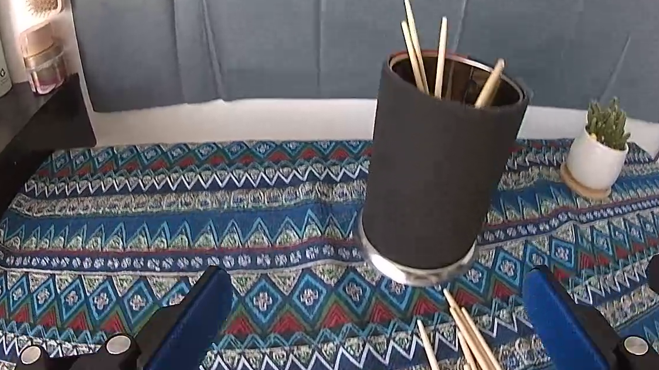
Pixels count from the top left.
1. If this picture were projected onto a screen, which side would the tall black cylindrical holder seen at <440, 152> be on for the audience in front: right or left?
Right.
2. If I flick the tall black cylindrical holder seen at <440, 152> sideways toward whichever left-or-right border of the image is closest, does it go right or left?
Right.
